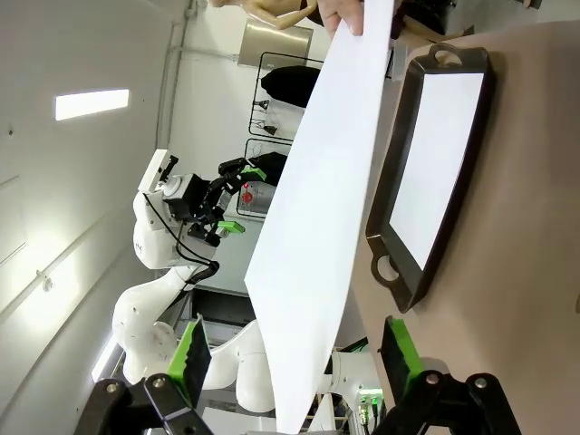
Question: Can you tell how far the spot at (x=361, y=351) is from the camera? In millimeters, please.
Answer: Roughly 838 millimeters.

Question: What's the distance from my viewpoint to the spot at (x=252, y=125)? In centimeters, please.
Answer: Approximately 402.0 centimeters.

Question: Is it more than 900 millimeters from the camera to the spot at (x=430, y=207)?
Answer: No

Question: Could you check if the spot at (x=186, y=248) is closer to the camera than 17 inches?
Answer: No

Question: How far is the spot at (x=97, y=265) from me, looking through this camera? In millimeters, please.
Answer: That's 2776 millimeters.

